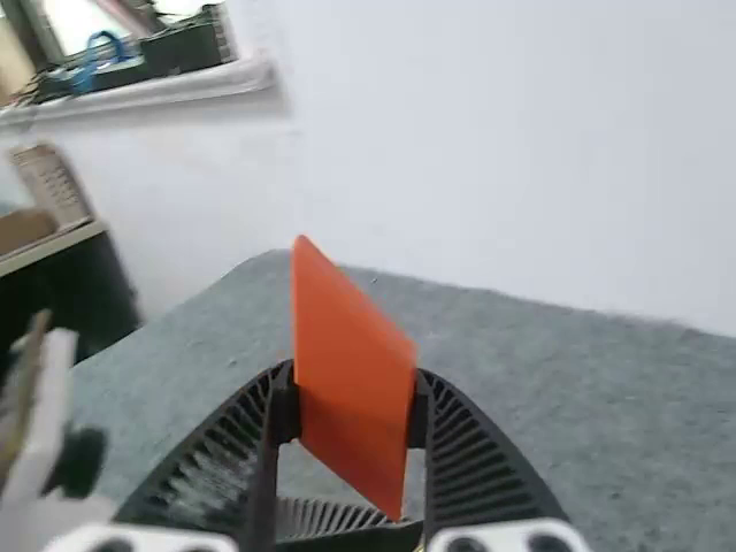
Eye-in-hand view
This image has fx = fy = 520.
the spot at pixel 176,113 vs the spot at pixel 63,137 closest: the spot at pixel 176,113
the spot at pixel 284,418 observed depth: 11.8 cm
point-to-point distance the spot at pixel 284,418–the spot at pixel 176,113: 69.9 cm
depth at the spot at pixel 189,158: 75.4 cm
